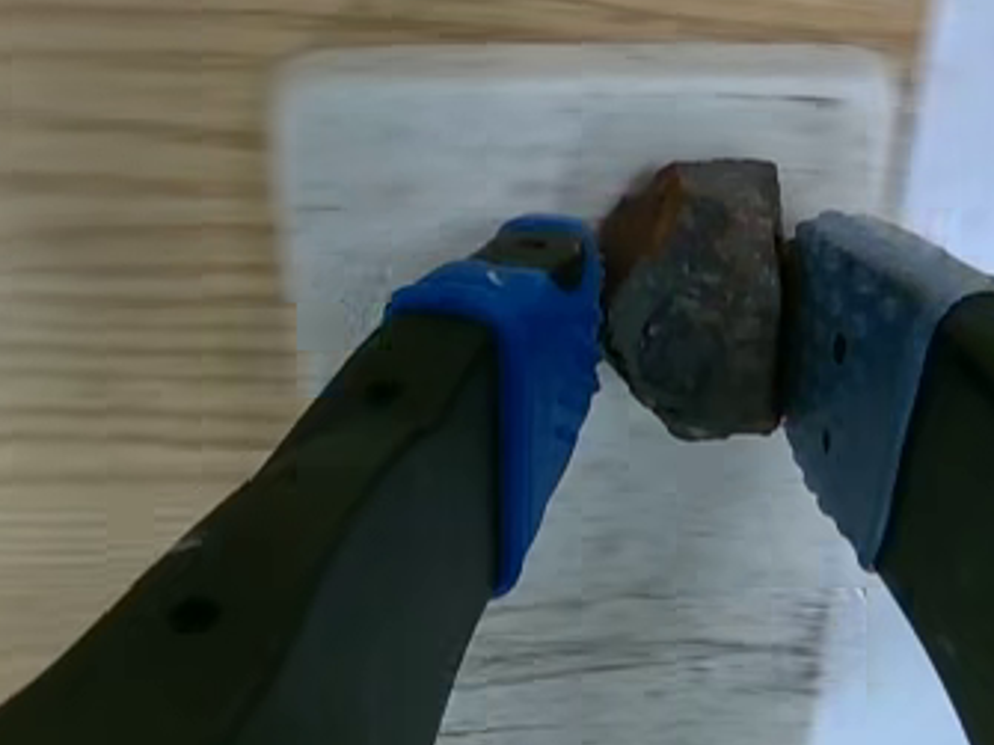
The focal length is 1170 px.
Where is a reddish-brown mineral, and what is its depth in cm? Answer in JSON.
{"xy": [701, 301], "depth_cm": 13.0}
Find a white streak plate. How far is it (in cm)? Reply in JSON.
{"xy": [657, 568], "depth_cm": 13.6}
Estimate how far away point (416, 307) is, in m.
0.116
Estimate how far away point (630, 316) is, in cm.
13.2
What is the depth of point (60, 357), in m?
0.129
